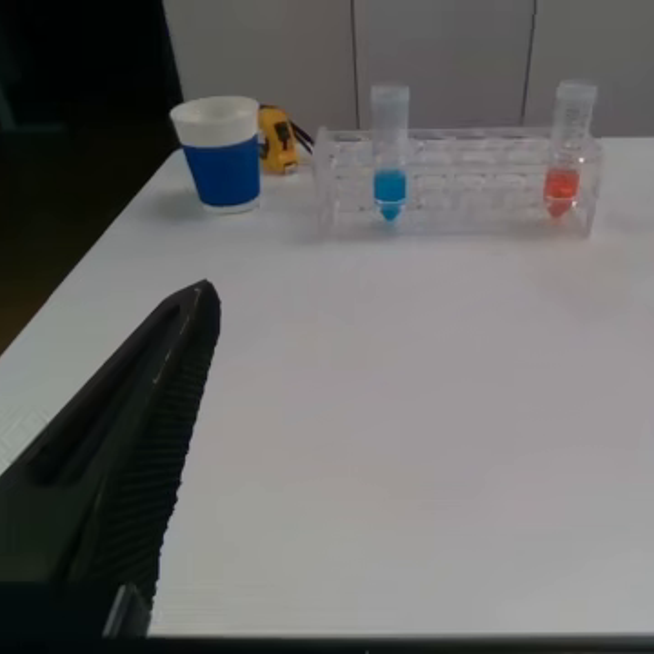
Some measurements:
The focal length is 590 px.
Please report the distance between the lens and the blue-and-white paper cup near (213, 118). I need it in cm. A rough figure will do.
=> About 55 cm from the camera.
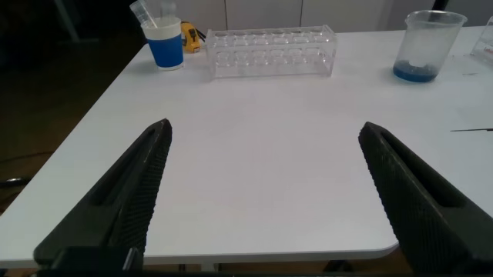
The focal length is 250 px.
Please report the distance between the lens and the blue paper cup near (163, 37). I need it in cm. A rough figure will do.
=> About 48 cm from the camera.
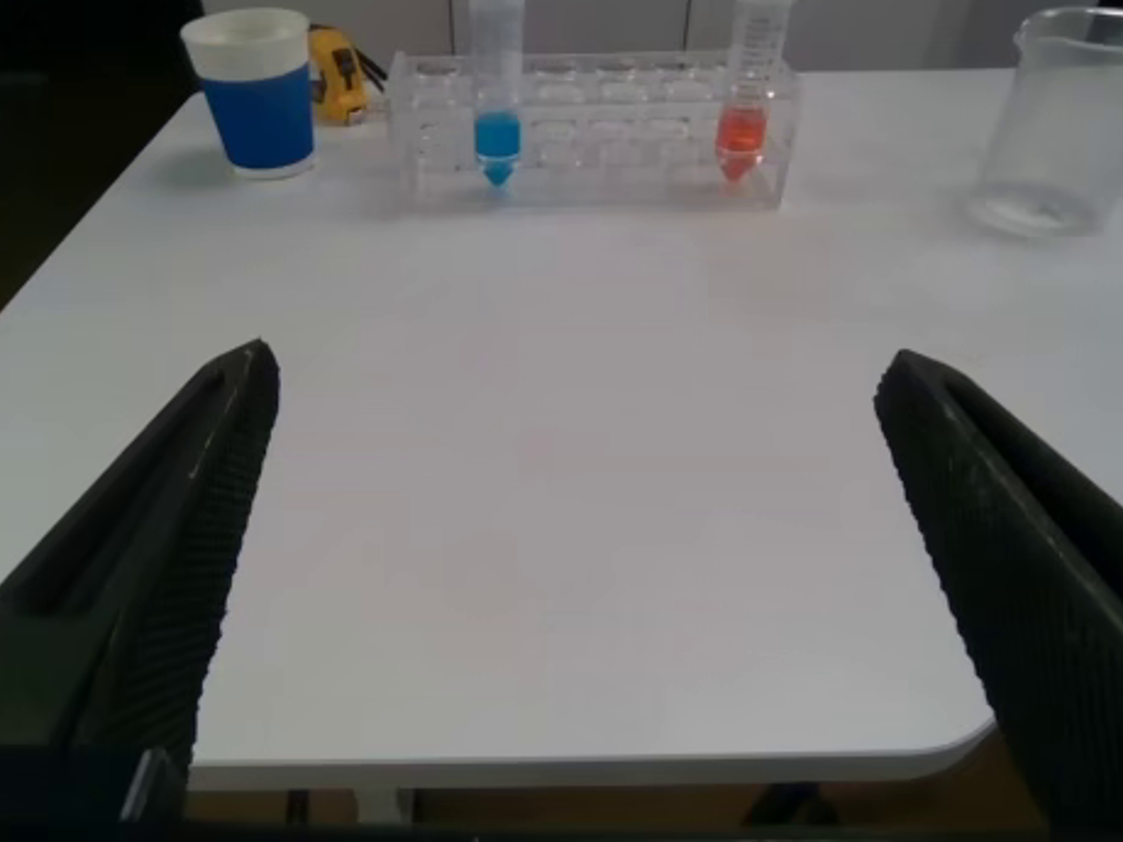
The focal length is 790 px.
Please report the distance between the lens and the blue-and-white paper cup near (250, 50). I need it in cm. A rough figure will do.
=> About 47 cm from the camera.
